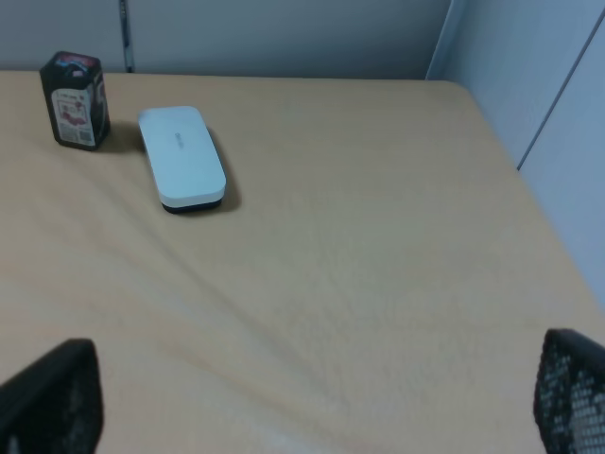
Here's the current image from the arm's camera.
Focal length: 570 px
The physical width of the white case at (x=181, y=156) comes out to 6.3 centimeters.
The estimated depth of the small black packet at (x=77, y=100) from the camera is 51.9 centimeters.
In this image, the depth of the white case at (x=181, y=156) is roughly 52.9 centimeters.
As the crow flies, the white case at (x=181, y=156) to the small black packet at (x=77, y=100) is 10.3 centimeters.
